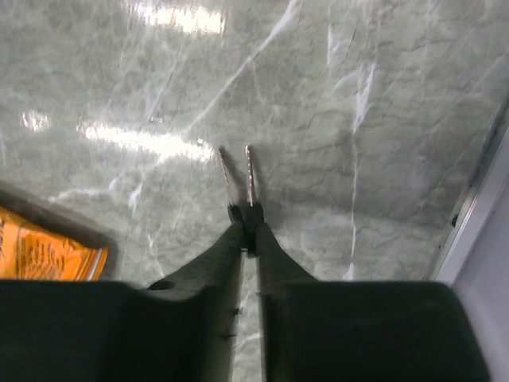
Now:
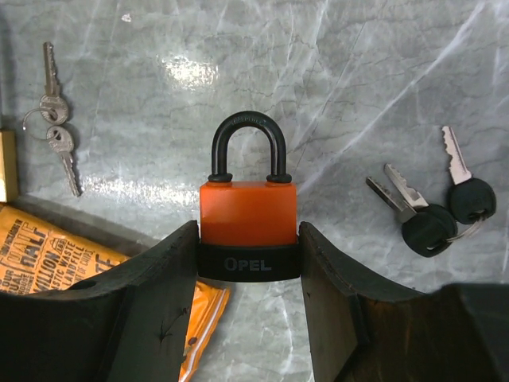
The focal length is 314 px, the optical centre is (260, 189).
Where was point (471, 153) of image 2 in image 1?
[312, 135]
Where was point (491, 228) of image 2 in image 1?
[337, 212]
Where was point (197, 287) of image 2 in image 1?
[70, 246]
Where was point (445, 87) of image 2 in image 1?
[281, 65]
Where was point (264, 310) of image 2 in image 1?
[144, 270]
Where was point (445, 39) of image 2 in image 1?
[276, 13]
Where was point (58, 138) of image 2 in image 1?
out of view
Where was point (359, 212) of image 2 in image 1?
[213, 187]
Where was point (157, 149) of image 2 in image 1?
[28, 114]
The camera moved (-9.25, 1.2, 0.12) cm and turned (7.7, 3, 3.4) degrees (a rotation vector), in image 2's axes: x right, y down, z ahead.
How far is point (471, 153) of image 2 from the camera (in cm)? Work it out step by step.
Match in image 1: (312, 135)
Lens distortion: small
Without the rotation = (312, 135) rotated by (-7.7, -3, -3.4) degrees = (293, 175)
Disparity in x = 293 - 471 = -178 px
Pixels from centre = 293 - 260 = 33 px
Depth = (focal length × move right - pixels from centre × move ahead) / disparity = (314 × (-9.25) - 33 × 0.12) / (-178) = (-2904.5 - 3.96) / (-178) = -2908.46 / (-178) = 16.3 cm
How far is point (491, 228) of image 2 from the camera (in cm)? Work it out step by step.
Match in image 1: (337, 212)
Lens distortion: small
Without the rotation = (337, 212) rotated by (-7.7, -3, -3.4) degrees = (323, 250)
Disparity in x = 323 - 491 = -168 px
Pixels from centre = 323 - 260 = 63 px
Depth = (focal length × move right - pixels from centre × move ahead) / disparity = (314 × (-9.25) - 63 × 0.12) / (-168) = (-2904.5 - 7.56) / (-168) = -2912.06 / (-168) = 17.3 cm
